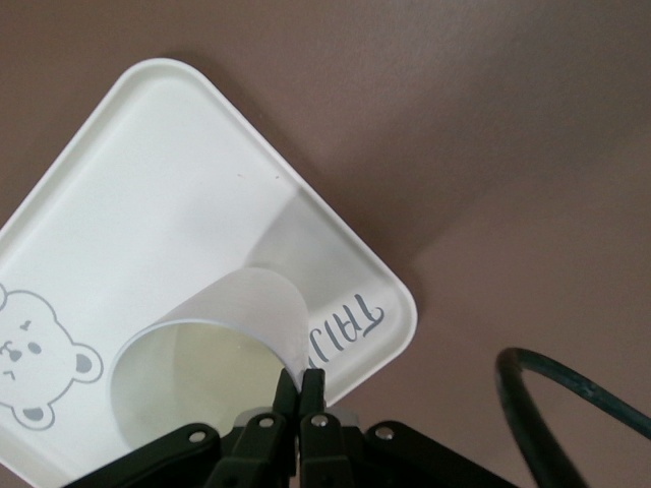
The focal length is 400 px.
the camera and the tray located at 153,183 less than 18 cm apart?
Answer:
No
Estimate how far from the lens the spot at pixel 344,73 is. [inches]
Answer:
8.2 in
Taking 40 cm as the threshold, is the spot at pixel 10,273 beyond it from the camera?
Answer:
No
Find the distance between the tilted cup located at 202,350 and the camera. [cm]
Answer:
19.8 cm
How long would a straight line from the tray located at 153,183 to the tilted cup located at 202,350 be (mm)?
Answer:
102 mm
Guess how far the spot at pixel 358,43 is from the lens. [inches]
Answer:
8.0 in
